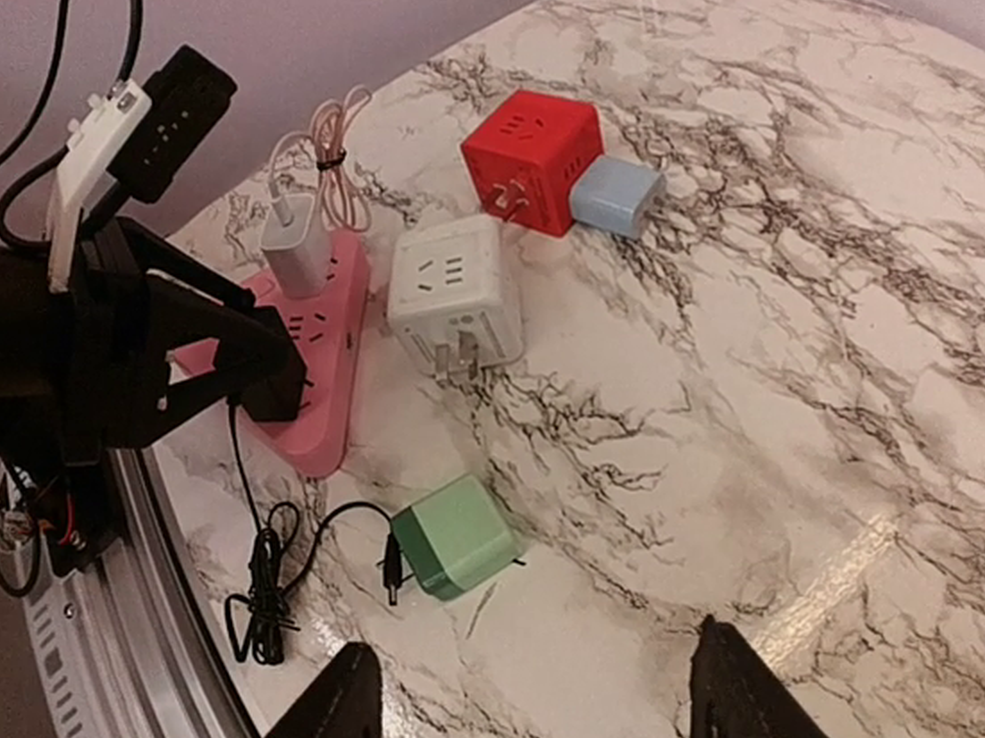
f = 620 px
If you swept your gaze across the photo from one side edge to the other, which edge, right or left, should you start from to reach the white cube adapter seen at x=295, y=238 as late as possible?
right
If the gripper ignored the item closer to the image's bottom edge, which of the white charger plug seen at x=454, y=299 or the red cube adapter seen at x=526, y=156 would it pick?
the red cube adapter
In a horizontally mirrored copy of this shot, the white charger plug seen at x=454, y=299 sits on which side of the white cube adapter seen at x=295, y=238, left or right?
left
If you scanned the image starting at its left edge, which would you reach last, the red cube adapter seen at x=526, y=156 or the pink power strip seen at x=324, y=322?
the red cube adapter
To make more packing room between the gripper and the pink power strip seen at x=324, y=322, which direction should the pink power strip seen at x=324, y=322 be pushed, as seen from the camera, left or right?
left
